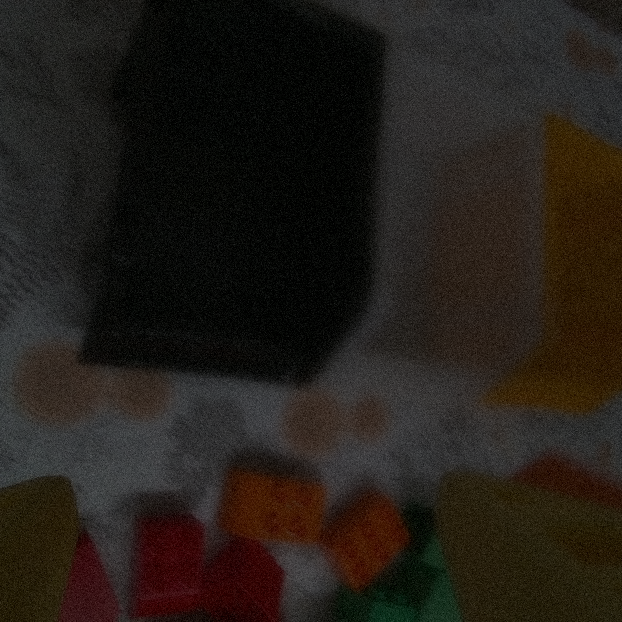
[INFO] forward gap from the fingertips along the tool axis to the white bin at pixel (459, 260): 24.8 centimeters
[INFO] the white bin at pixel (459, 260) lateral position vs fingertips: right 13.9 centimeters
